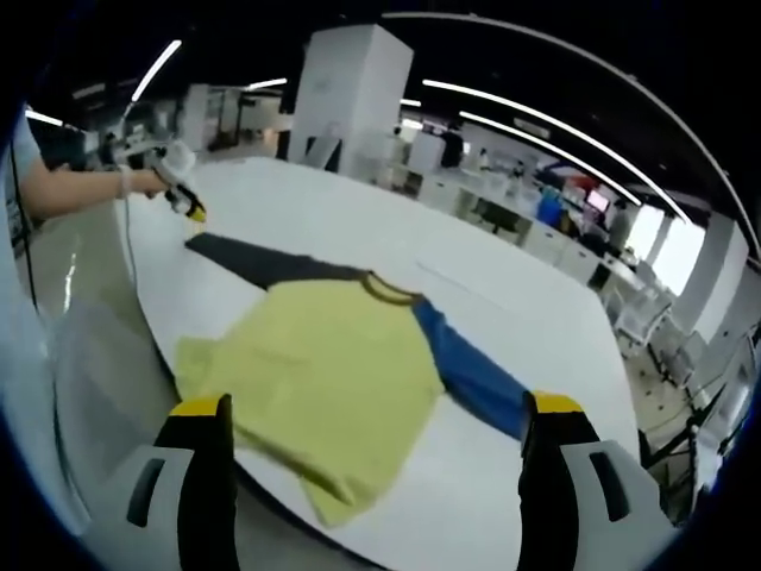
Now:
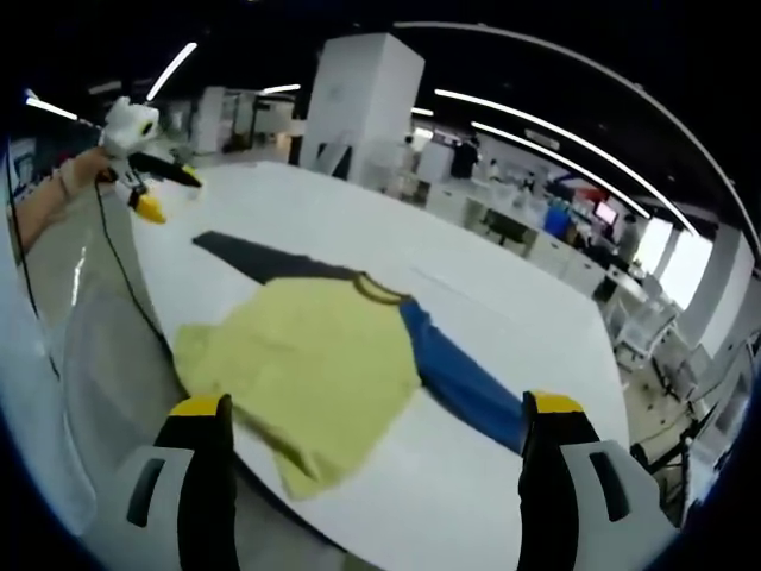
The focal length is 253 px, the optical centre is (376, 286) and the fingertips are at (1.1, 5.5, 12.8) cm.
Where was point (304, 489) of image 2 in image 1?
[338, 514]
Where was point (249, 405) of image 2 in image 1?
[264, 429]
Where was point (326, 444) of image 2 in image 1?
[355, 465]
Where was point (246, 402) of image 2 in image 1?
[261, 427]
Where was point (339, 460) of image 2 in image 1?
[370, 481]
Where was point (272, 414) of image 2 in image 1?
[293, 438]
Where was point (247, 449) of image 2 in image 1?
[270, 477]
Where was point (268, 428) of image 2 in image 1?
[291, 455]
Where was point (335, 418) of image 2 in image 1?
[361, 435]
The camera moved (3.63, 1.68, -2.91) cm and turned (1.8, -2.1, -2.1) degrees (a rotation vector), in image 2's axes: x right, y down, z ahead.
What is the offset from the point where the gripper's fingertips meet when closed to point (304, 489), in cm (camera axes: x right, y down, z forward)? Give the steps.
Match in image 1: (338, 514)
Lens distortion: too large to triangulate
Estimated depth ~ 19.7 cm
Right of the camera ~ -7.6 cm
Down from the camera ~ 21.7 cm
From the fingertips = (right, down, depth) - fingertips = (-7.6, 21.7, 19.7) - (1.1, 5.5, 12.8) = (-8.7, 16.2, 6.9) cm
Between the fingers? no
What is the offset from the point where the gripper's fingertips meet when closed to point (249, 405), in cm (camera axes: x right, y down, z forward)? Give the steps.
Match in image 1: (264, 429)
Lens distortion: too large to triangulate
Estimated depth ~ 25.3 cm
Right of the camera ~ -15.4 cm
Down from the camera ~ 14.4 cm
From the fingertips = (right, down, depth) - fingertips = (-15.4, 14.4, 25.3) - (1.1, 5.5, 12.8) = (-16.5, 8.9, 12.5) cm
Between the fingers? no
